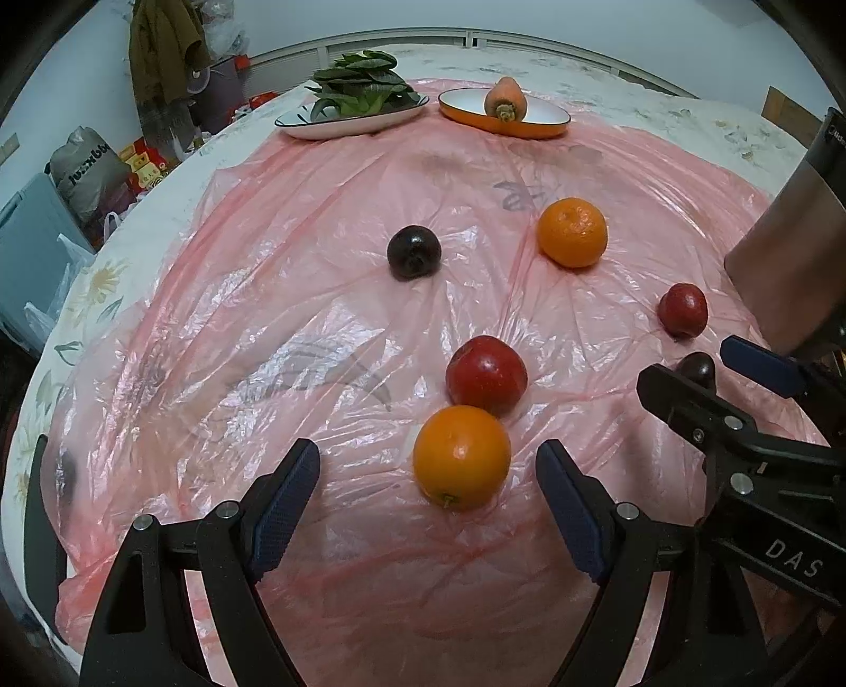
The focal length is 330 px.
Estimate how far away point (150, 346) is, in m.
0.136
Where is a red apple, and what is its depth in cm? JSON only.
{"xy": [487, 376], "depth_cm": 12.2}
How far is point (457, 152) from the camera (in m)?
0.234
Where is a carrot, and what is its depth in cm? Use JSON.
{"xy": [505, 114], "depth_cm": 26.3}
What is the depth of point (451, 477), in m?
0.101
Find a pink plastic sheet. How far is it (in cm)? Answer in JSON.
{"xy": [318, 328], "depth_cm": 14.7}
